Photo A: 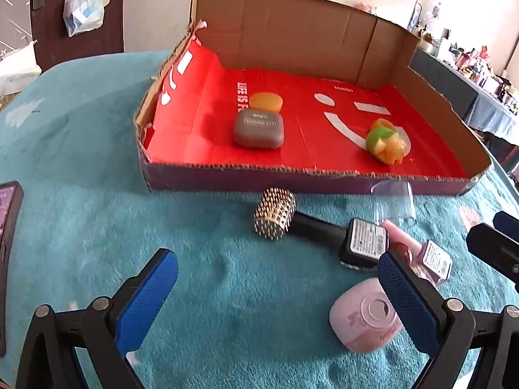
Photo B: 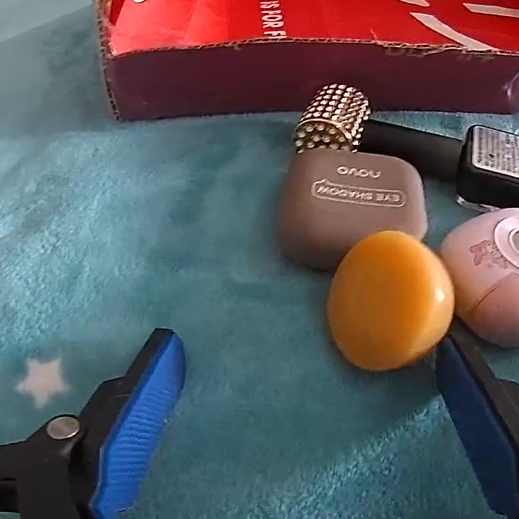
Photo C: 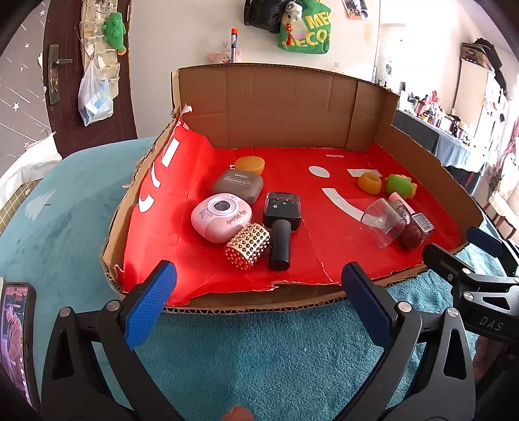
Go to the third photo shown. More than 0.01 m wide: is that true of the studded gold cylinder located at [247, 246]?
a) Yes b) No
a)
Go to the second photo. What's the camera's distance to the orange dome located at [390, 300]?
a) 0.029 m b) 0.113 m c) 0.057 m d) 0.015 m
b)
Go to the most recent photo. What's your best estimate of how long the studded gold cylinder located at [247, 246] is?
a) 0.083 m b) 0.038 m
b)
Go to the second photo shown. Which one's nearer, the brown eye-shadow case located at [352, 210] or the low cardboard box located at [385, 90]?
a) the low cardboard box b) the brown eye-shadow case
b)
